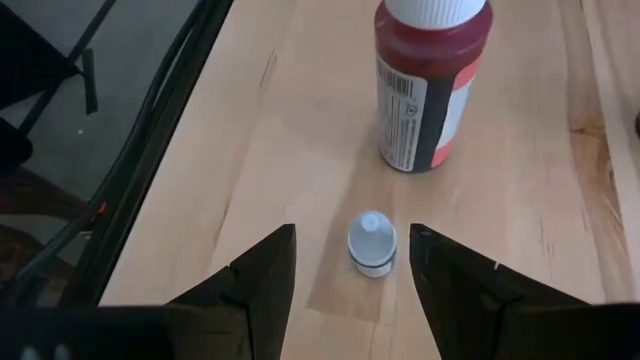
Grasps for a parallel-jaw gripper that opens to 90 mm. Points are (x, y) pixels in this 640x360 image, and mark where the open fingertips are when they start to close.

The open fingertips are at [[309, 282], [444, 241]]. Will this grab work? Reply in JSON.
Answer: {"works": true}

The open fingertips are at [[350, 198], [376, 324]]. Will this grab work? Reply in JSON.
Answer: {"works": true}

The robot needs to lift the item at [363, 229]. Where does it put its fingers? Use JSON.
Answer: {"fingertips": [[298, 271], [452, 237]]}

